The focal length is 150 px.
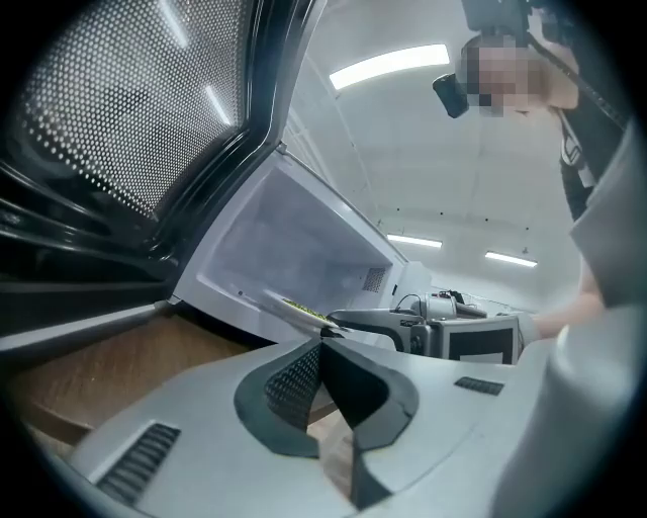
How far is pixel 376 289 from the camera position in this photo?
0.30 m

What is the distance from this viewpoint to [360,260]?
0.35 meters

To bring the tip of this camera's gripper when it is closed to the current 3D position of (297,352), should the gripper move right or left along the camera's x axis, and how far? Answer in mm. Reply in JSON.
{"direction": "left", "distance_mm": 23}

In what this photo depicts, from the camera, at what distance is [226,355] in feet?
0.42

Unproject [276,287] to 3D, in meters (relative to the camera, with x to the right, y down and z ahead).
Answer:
(-0.144, 0.087, 0.445)

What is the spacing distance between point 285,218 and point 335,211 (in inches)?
6.80

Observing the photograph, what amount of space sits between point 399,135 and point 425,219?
2073 mm

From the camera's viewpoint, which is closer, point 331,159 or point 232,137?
point 232,137

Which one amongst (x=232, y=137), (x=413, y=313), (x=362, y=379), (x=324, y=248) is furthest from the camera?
(x=324, y=248)

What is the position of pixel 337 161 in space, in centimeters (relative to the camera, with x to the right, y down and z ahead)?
(23.8, -178.6, 250.7)

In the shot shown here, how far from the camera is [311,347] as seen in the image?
8.7 centimetres

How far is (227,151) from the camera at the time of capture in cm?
11.2

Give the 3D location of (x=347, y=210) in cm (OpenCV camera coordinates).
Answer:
(3.8, -7.9, 24.2)

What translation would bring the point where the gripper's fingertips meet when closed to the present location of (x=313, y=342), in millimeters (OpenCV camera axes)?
(-15, 2, -16)

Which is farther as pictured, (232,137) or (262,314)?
(262,314)

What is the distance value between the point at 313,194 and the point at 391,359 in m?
0.21

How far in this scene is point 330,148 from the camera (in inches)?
90.23

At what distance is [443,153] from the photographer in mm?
1834

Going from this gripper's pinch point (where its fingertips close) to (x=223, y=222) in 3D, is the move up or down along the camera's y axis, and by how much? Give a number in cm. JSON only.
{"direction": "up", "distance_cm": 9.6}

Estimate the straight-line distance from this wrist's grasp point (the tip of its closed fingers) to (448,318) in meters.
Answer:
0.11

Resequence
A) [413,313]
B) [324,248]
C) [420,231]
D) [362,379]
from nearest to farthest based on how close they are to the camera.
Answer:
1. [362,379]
2. [413,313]
3. [324,248]
4. [420,231]

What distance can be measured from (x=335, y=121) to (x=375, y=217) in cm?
237.7

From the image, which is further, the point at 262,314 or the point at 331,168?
the point at 331,168

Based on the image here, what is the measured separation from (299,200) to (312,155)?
247.8cm

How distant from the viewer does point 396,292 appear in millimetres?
297

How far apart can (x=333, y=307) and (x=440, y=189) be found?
3.39 m

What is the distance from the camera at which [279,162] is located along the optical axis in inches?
7.52
